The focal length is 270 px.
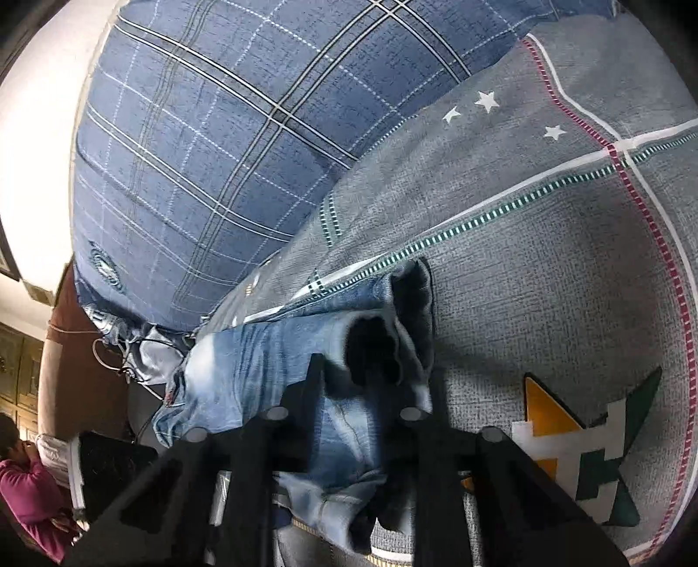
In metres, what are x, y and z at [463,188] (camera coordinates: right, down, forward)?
(0.073, -0.065, 0.149)

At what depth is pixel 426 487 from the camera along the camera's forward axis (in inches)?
2.06

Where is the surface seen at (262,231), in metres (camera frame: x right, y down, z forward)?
(-0.120, -0.087, 0.366)

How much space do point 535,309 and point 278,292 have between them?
0.221 meters

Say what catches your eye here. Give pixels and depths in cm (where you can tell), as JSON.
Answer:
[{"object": "bedcover", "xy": [545, 284], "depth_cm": 10.4}, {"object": "pants", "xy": [314, 349]}, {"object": "blue plaid pillow", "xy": [218, 144], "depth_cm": 26.4}]

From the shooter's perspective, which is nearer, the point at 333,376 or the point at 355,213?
the point at 333,376

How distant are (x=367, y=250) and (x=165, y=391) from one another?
63.4cm

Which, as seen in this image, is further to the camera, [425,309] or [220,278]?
[220,278]

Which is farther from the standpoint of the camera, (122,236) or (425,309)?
(122,236)

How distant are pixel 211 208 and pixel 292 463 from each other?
0.362 m

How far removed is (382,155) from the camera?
209 mm

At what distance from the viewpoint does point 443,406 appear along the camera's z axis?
0.410 ft

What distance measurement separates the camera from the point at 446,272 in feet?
0.481

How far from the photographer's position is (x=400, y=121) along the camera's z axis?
235mm

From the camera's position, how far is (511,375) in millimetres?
106

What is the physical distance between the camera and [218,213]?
34.2 centimetres

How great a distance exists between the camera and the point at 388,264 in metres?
0.177

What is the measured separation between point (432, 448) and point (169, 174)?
0.415 m
